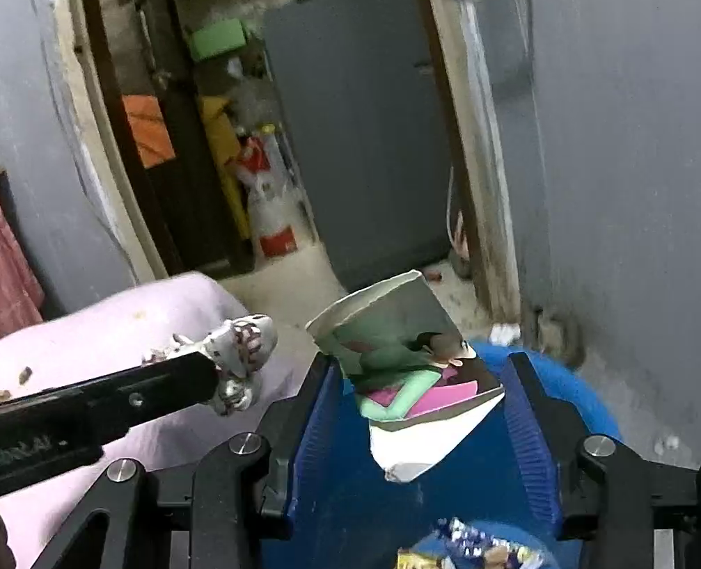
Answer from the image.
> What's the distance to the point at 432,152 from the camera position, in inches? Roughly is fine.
44 inches or so.
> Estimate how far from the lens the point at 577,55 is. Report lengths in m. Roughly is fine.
0.52 meters.
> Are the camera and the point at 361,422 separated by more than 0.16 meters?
Yes
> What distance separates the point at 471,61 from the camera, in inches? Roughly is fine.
Somewhere near 27 inches.
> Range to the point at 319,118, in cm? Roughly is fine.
103 centimeters.
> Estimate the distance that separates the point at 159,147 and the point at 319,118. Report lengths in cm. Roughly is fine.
About 75 centimeters.
